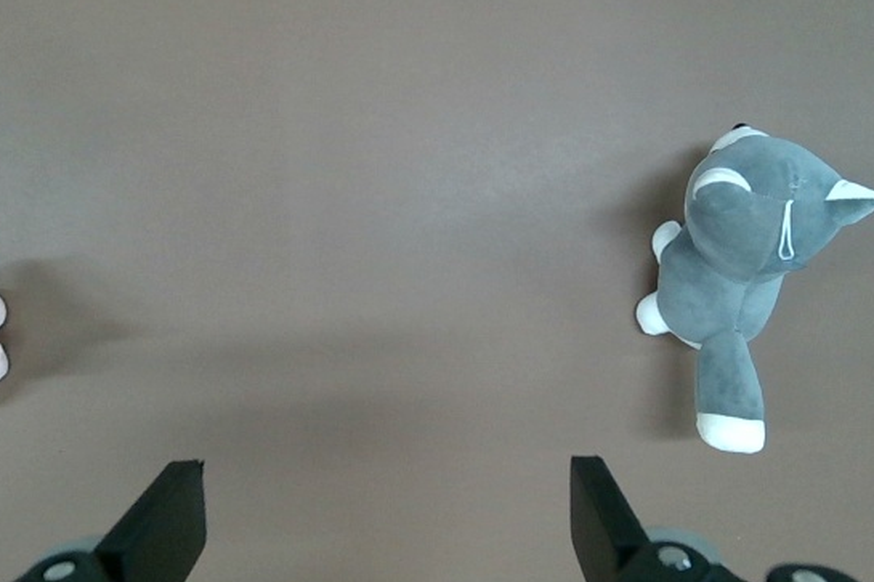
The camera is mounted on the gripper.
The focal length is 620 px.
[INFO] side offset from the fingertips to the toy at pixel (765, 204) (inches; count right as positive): 10.6
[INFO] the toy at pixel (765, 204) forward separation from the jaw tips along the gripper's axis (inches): 12.2
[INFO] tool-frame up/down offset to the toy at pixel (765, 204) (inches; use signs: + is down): -2.1
